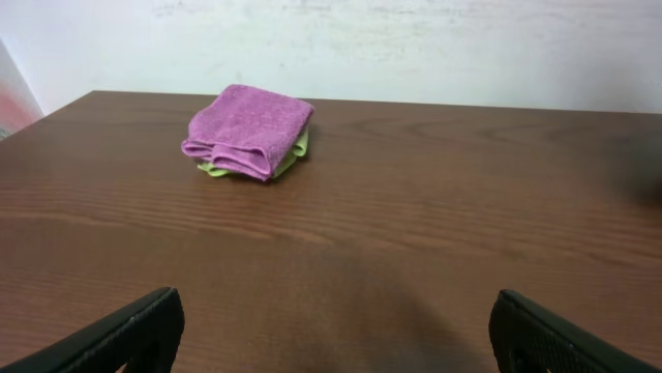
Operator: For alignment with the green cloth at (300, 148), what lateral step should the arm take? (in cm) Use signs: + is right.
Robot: -4.2
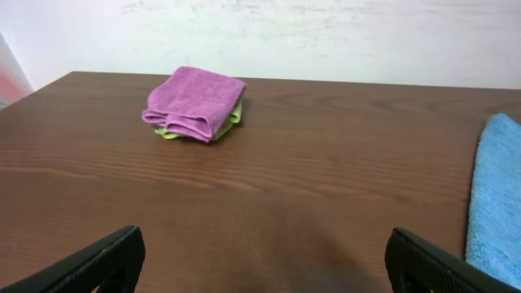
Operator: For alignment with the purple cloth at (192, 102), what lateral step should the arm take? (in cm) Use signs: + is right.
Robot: -10.6
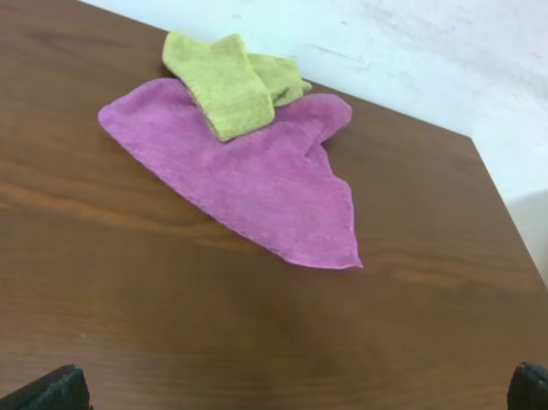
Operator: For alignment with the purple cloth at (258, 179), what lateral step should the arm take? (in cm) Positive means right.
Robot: -3.9
